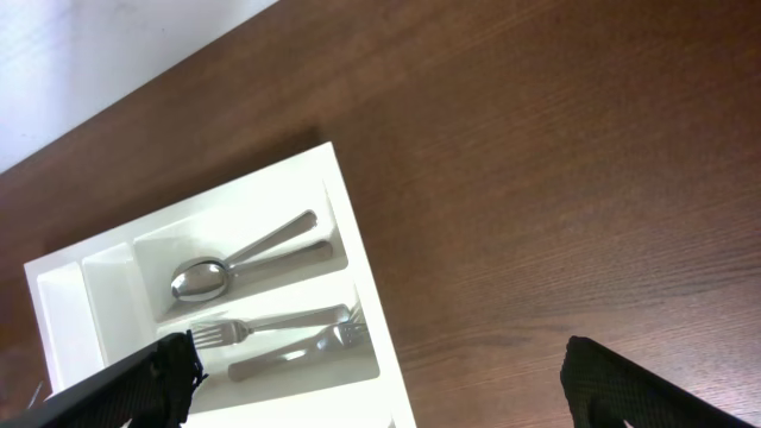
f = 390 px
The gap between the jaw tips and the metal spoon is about 15.4 in.
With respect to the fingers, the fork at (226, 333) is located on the left.
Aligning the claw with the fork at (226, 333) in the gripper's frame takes 6.8 in to the left and 9.2 in down.
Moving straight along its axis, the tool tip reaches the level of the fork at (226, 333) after 10.5 in.
